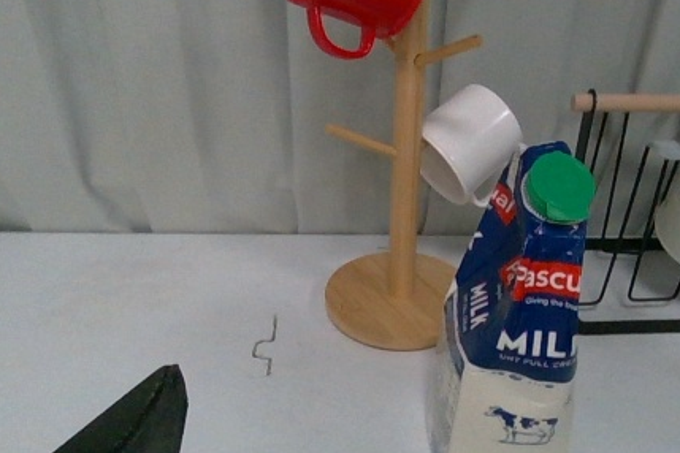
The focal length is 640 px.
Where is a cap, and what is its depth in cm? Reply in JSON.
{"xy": [560, 186], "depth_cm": 28.2}
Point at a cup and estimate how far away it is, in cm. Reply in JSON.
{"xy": [473, 135], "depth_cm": 46.2}
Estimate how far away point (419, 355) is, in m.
0.48
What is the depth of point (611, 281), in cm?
56.7
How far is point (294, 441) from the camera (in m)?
0.41
